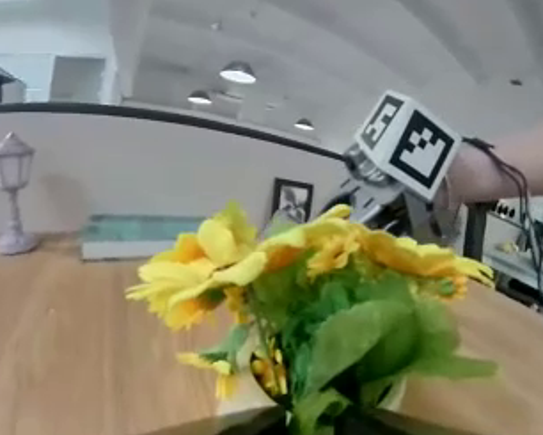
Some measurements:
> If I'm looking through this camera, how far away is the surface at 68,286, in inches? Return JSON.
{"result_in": 12.1}
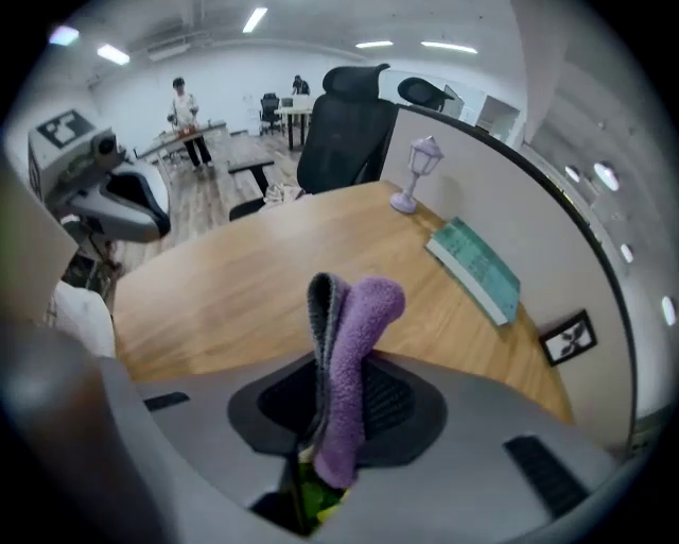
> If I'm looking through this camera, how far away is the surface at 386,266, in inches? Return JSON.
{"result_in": 11.2}
